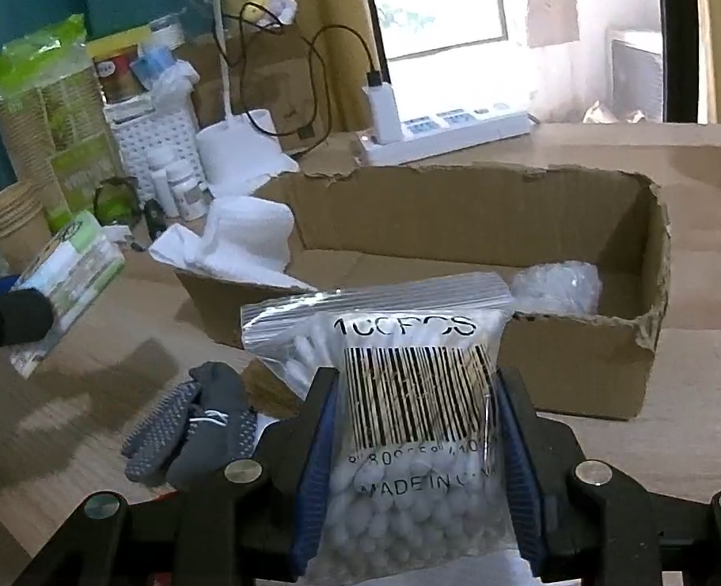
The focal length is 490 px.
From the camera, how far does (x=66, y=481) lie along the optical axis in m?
0.24

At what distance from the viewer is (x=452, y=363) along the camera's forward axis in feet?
0.38

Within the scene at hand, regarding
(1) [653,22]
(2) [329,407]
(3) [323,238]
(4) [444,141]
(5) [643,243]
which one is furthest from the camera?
(1) [653,22]

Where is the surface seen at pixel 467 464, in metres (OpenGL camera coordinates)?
(0.022, -0.038, -0.100)

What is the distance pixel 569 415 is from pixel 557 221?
122 millimetres

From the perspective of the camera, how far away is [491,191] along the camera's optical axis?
28.6 cm

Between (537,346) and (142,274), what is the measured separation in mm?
375

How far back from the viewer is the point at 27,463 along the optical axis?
25.7cm

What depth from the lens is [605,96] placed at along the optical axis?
88.93 inches

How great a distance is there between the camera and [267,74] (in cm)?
55.5

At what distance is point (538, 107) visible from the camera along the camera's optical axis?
91.92 inches

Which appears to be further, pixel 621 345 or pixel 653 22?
pixel 653 22

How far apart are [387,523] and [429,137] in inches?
17.66

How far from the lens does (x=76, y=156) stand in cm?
48.9

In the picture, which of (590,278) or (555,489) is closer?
(555,489)

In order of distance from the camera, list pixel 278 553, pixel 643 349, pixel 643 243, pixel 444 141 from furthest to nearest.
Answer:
pixel 444 141 > pixel 643 243 > pixel 643 349 > pixel 278 553

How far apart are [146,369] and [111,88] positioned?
0.37m

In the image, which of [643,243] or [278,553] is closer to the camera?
[278,553]

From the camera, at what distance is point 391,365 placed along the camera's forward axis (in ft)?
0.38

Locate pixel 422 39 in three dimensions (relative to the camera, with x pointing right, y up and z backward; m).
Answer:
(0.284, 1.253, -2.172)

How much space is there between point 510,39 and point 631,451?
2469mm

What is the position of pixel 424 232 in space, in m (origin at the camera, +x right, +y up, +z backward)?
(0.043, 0.040, -0.324)

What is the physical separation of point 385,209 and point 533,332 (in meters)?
0.18
